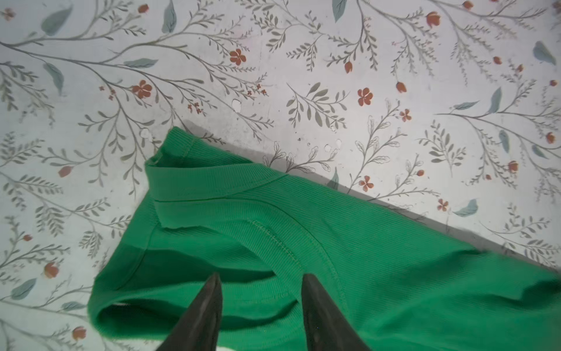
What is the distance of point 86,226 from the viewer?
0.172 metres

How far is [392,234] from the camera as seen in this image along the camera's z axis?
0.181 metres

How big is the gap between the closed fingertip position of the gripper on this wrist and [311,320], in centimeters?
2.5

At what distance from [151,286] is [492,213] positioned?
33.5cm

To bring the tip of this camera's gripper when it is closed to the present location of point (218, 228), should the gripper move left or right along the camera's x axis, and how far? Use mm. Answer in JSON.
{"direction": "left", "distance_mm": 36}

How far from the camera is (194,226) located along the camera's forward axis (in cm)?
16.6

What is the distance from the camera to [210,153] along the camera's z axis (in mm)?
168

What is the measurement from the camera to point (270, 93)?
0.186 metres

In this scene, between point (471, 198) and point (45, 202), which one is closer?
point (45, 202)

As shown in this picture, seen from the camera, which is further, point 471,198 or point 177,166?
point 471,198

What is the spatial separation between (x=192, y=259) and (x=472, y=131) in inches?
11.84

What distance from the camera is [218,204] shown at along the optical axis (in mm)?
157

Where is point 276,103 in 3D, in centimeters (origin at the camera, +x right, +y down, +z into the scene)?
(1.2, -6.2, 18.6)

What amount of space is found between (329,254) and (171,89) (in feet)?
0.644

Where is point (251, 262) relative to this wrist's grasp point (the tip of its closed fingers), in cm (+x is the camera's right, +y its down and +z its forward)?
(-1.0, 2.1, 7.7)

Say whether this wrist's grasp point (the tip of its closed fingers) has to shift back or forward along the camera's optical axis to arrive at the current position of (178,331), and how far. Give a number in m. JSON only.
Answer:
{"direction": "back", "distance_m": 0.032}

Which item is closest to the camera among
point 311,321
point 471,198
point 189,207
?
point 311,321

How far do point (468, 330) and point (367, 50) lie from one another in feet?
0.863

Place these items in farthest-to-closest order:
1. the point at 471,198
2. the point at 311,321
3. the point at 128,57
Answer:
the point at 471,198
the point at 128,57
the point at 311,321

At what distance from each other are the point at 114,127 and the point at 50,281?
0.447ft

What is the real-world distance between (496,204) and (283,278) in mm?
234

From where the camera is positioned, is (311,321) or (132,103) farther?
(132,103)

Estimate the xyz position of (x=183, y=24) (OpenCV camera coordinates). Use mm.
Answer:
(-73, -128, 180)

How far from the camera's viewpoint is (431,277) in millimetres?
173

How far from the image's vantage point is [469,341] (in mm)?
181

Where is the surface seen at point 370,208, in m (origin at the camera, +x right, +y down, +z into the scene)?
(0.098, 0.029, 0.179)

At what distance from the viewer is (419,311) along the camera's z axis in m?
0.174
